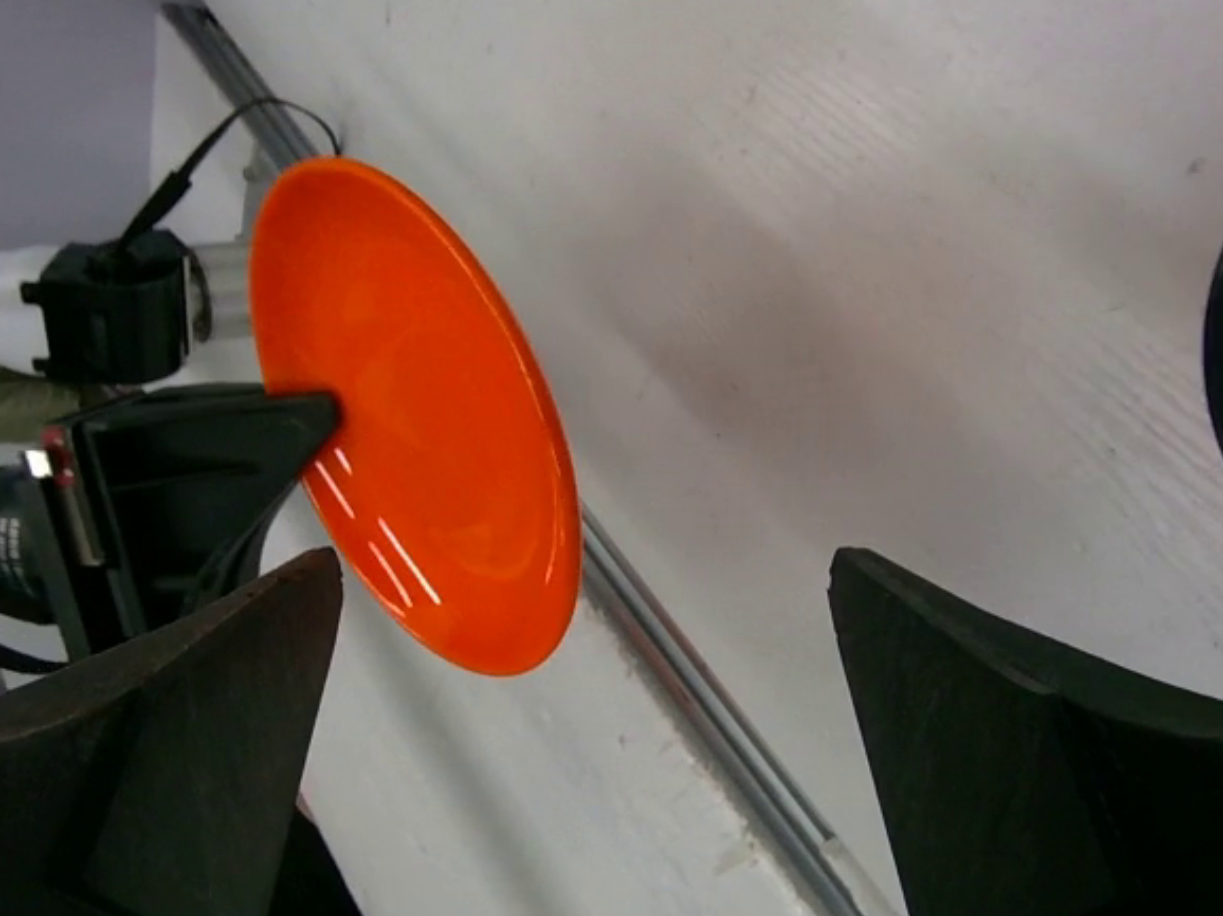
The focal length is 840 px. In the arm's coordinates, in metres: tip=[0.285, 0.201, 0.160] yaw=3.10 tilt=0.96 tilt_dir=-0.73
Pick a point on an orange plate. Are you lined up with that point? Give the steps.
Orange plate: pixel (443, 487)
Spot straight below the gripper: (987, 403)
Offset right in the picture ≈ -0.096 m
Offset up in the picture ≈ -0.018 m
Picture right, in the arm's axes = (cos(yaw), sin(yaw)) = (cos(3.10), sin(3.10)) = (-0.999, 0.042)
Picture up, in the arm's axes = (-sin(yaw), cos(yaw)) = (-0.042, -0.999)
Move = offset right × picture right + offset up × picture up = -0.096 × (-0.999, 0.042) + (-0.018) × (-0.042, -0.999) = (0.097, 0.014) m
Target = tip + move = (0.285, 0.201) + (0.097, 0.014) = (0.382, 0.215) m
Length of the move = √(0.097² + 0.014²) = 0.098 m
Lined up (within 0.02 m)? 0.098 ≥ 0.02, so no
